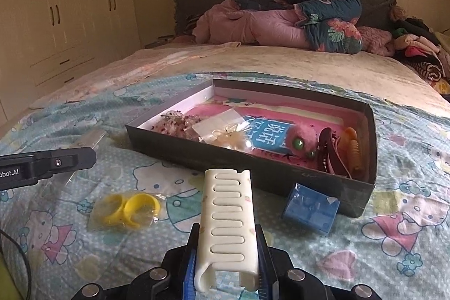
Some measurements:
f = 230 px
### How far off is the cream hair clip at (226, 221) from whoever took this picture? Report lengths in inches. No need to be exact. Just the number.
4

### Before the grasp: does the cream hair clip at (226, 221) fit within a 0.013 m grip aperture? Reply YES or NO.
NO

